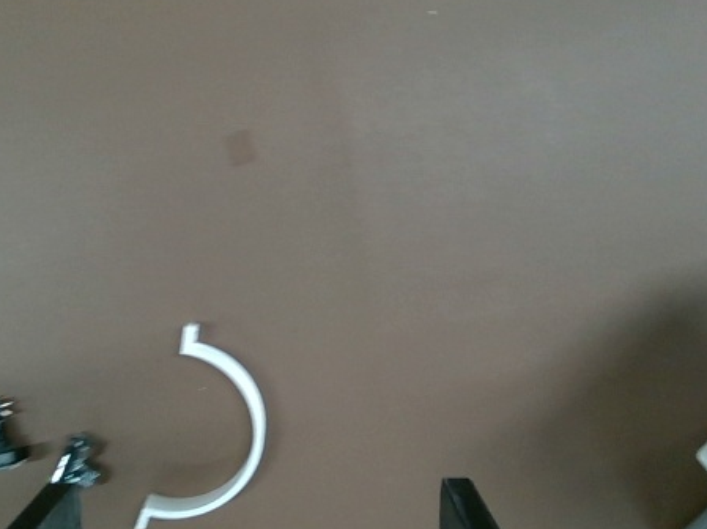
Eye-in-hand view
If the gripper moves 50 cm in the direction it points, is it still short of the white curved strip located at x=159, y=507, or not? No
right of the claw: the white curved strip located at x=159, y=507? No
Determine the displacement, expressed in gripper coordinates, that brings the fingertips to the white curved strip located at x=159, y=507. Left 12.1 cm; down 19.4 cm; forward 37.4 cm
